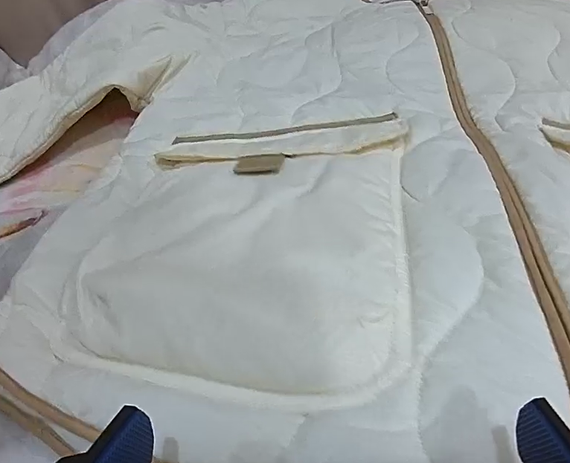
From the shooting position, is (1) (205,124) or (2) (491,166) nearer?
(2) (491,166)

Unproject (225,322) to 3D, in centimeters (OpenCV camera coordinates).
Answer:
(-2.3, 3.4, 17.0)

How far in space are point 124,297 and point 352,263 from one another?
0.10m

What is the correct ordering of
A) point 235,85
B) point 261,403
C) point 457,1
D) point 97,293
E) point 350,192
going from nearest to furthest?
point 261,403 < point 97,293 < point 350,192 < point 235,85 < point 457,1

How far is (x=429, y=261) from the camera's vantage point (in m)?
0.18

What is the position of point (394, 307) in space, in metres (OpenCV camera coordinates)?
(0.041, 0.028, 0.166)

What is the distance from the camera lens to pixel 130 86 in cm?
35.5

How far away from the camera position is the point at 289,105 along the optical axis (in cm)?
32.8

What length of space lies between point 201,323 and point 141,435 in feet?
0.22

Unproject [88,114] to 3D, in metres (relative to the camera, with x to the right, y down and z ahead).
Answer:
(-0.182, -0.111, 0.389)

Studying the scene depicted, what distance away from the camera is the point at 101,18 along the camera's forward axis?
430 mm

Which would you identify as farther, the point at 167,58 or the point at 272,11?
the point at 272,11

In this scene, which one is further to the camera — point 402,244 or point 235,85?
point 235,85

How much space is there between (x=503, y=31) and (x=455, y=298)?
1.034ft

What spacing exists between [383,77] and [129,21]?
266mm

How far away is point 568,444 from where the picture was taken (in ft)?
0.26

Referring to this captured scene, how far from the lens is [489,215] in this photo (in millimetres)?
202

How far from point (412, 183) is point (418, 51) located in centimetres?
18.9

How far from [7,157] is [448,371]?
1.325ft

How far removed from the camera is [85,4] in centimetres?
55.7

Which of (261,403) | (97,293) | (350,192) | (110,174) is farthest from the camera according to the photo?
(110,174)

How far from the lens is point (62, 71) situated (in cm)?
42.8

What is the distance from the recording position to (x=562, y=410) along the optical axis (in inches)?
4.84
